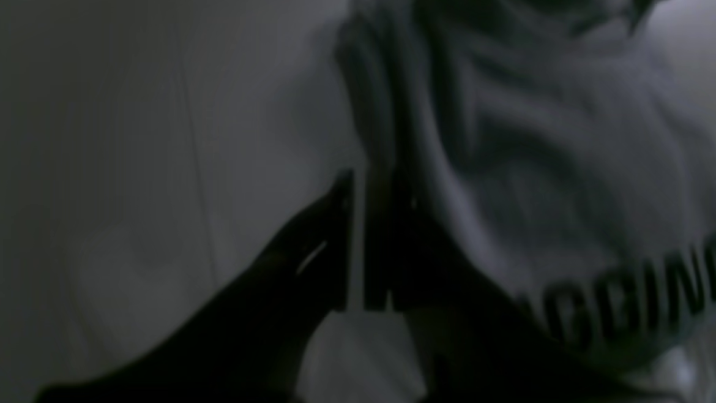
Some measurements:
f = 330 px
> What depth would a depth sensor at the camera report for the point at (156, 176)? Use centimetres. Round it.
17 cm.
> What depth would a depth sensor at the camera report for the point at (103, 198)? Use centimetres. Round it.
17 cm.
> What depth would a depth sensor at the camera report for the point at (221, 73)? Use centimetres. Round it.
18 cm.
> What depth would a depth sensor at the camera report for the point at (196, 62)? Use centimetres. Round it.
18 cm.
